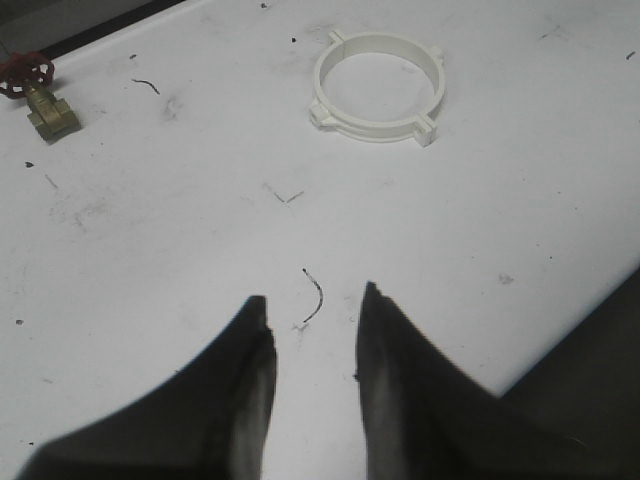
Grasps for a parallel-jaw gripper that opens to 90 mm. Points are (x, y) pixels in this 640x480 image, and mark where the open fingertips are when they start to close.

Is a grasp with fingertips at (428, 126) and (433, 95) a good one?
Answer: No

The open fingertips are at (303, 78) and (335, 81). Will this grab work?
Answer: Yes

